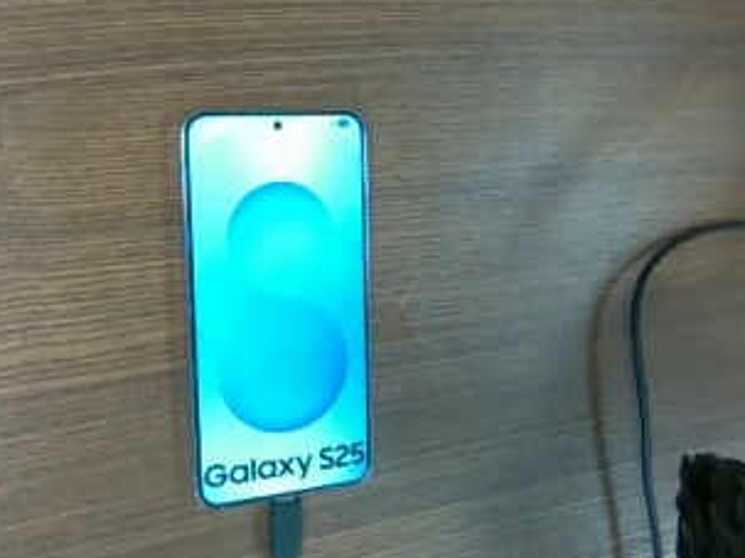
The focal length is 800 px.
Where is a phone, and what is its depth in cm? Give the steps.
Location: (276, 163)
Edge pixels: (274, 113), (278, 494)
Apparent span = √((278 − 274)² + (494 − 113)²) = 381 px
Real span ≈ 14.4 cm
Distance = focal length × real span / apparent span = 800 × 14.4 / 381 = 30.2 cm
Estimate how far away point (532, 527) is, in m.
0.36
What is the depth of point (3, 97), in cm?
26.8
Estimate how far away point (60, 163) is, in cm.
27.6
